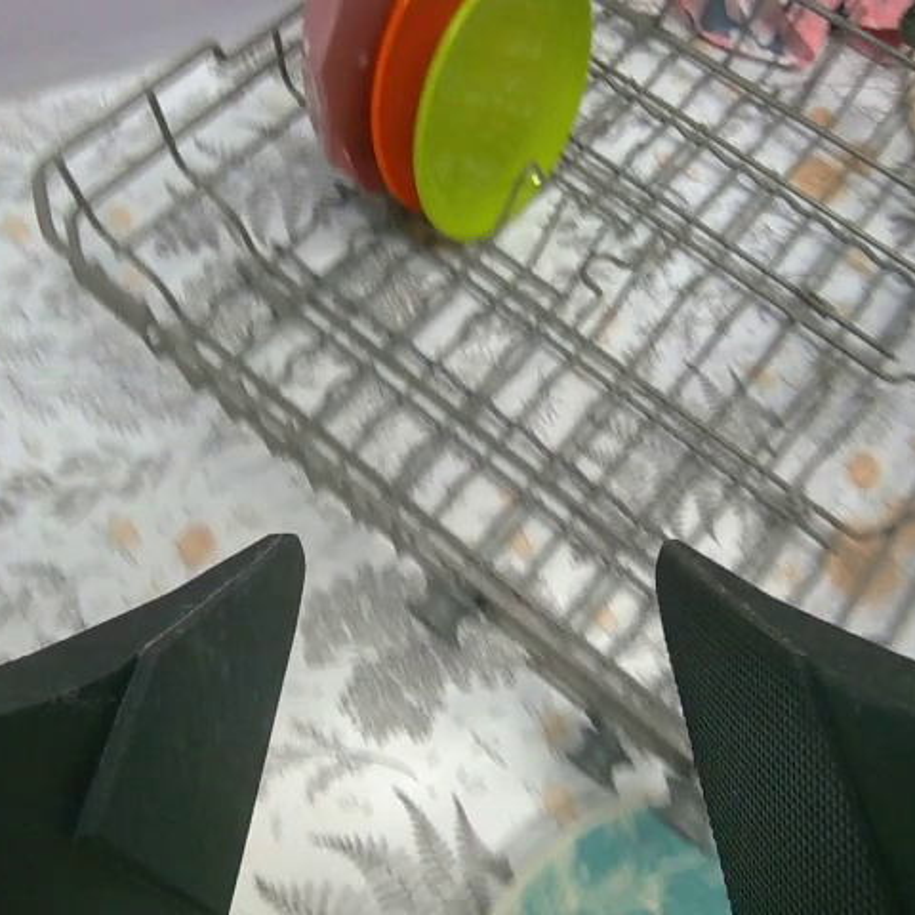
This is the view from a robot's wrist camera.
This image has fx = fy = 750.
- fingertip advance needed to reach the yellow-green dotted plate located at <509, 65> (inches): 13.2
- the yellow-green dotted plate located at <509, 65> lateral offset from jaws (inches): 0.6 right
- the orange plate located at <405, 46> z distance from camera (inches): 13.7
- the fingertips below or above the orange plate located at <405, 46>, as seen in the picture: below
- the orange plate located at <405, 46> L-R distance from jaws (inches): 1.4 left
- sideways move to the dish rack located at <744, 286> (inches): 6.5 right
